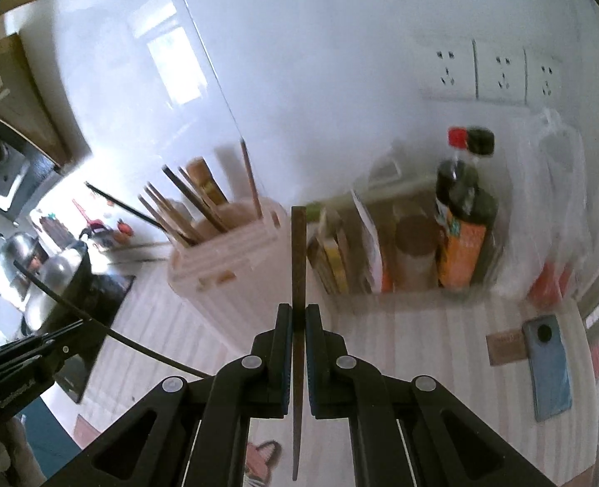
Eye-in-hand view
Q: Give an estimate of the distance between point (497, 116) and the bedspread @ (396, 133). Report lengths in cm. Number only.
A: Not found.
Q: So which is further, point (388, 177) or point (433, 61)?
A: point (388, 177)
Q: Estimate the camera's range to the holder @ (225, 263). Report lengths in cm. Number only.
A: 22.8
